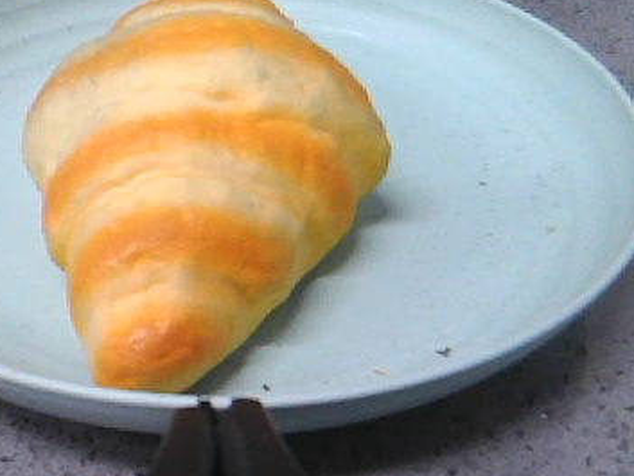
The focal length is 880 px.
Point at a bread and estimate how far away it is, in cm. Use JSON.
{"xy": [202, 169], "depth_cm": 17.5}
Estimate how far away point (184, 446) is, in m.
0.10
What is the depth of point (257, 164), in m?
0.18
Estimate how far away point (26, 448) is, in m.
0.17
